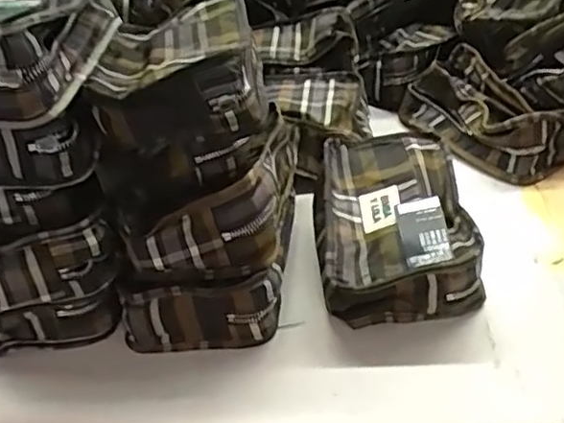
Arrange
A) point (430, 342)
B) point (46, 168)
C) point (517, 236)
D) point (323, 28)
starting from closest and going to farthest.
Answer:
point (46, 168)
point (430, 342)
point (517, 236)
point (323, 28)

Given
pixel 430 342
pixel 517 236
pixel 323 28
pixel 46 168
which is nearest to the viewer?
pixel 46 168

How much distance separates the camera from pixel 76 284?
453mm

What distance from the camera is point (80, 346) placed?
1.654ft

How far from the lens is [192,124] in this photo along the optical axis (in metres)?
0.440

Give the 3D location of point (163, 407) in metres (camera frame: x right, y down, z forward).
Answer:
(-0.084, 0.140, 0.455)

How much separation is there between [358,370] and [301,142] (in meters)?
0.261

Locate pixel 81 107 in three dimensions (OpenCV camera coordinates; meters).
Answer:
(-0.135, -0.070, 0.430)

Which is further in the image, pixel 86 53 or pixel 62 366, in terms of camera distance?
pixel 62 366

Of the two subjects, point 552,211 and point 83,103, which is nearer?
point 83,103

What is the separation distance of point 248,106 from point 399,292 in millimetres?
175

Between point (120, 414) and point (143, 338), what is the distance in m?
0.058

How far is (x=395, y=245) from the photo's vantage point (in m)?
0.500

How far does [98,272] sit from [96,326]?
0.215 feet

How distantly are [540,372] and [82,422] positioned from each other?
1.072 ft

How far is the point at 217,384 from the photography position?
1.524ft

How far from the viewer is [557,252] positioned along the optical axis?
1.772 ft

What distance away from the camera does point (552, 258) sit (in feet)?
1.760

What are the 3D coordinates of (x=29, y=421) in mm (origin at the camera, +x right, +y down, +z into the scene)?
(-179, 149, 457)

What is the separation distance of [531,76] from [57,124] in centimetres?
47.8

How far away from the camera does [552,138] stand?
2.011 ft

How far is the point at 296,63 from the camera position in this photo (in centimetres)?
69.4

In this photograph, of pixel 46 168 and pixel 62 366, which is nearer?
pixel 46 168
